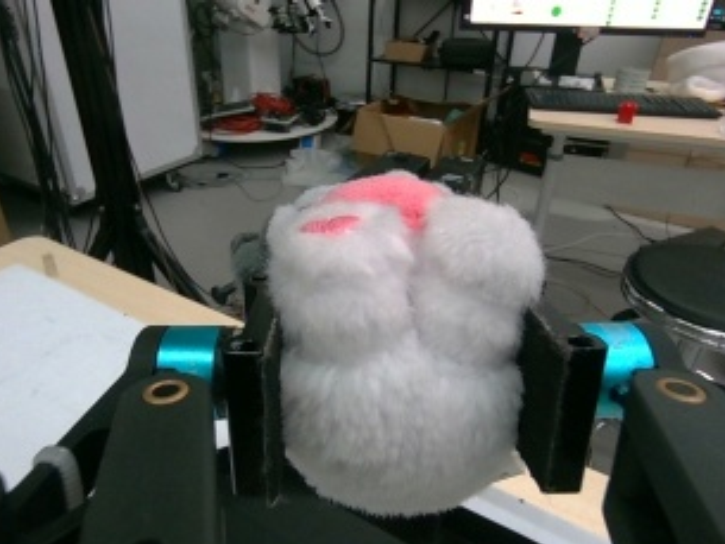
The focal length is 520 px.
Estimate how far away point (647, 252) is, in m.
1.03
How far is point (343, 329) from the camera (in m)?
0.08
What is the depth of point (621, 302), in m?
1.69
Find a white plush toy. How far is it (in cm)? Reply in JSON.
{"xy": [407, 267], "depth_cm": 8.5}
